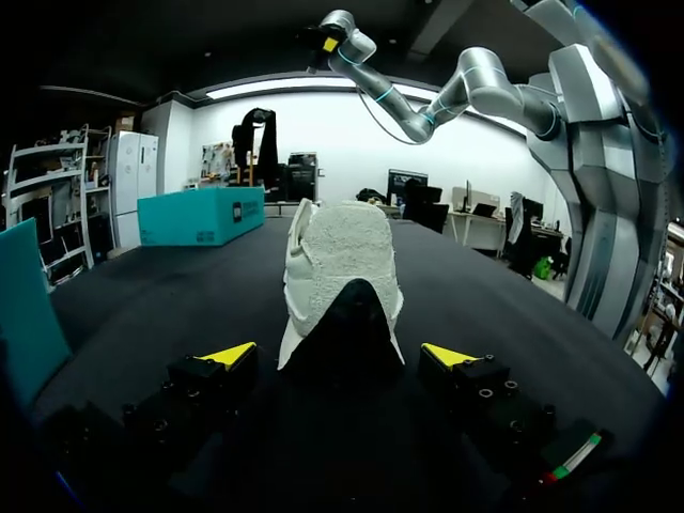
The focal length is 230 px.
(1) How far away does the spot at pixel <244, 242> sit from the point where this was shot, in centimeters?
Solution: 52.9
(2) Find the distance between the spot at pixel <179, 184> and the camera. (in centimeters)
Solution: 280.3
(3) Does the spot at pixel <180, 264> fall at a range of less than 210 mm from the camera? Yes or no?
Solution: No
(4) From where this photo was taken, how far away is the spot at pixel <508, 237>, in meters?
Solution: 2.213
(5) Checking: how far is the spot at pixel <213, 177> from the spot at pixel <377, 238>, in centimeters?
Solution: 375.5
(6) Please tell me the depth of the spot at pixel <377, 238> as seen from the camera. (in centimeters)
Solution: 11.9
